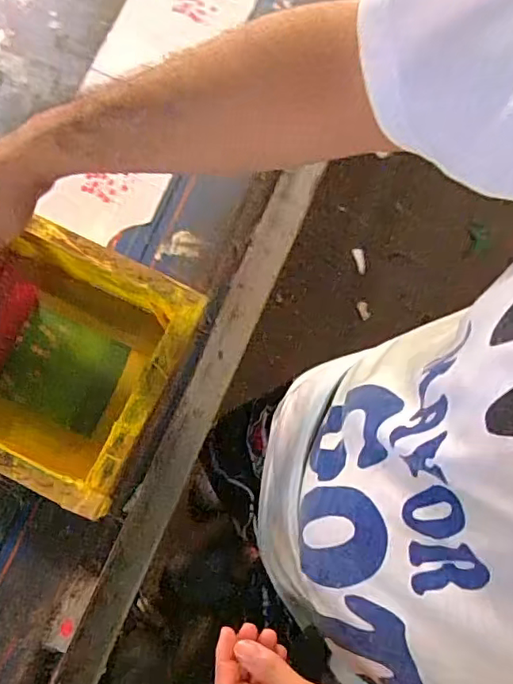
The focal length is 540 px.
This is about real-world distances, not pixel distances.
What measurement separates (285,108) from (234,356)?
0.23 meters

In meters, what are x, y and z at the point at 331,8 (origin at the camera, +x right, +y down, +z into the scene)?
(0.036, -0.190, 0.397)

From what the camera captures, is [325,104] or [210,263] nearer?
[325,104]

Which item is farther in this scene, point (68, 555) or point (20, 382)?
point (20, 382)

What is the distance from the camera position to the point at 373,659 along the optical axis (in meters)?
0.34

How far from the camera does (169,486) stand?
0.52 m

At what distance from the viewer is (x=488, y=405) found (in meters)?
0.24

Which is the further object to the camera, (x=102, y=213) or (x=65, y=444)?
(x=102, y=213)

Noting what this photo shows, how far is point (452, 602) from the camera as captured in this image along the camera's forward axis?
0.27 m

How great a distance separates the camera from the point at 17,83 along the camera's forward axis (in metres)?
0.65

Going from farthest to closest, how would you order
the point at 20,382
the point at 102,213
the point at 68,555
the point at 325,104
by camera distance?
the point at 102,213
the point at 20,382
the point at 68,555
the point at 325,104

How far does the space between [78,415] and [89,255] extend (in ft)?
0.52

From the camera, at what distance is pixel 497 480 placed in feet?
0.77

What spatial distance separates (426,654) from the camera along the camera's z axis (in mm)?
286

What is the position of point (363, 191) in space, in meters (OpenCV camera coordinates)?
(0.095, -0.135, 0.621)

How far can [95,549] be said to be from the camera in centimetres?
47.5

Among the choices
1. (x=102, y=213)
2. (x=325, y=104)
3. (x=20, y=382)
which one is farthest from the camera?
(x=102, y=213)

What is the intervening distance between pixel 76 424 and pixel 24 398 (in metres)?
0.06

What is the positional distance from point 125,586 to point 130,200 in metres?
0.41

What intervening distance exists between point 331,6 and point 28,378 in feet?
1.25

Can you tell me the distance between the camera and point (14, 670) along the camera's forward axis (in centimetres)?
41.6

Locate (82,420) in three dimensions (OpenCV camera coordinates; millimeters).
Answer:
(-180, 85, 520)

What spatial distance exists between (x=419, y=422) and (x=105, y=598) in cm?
34.0
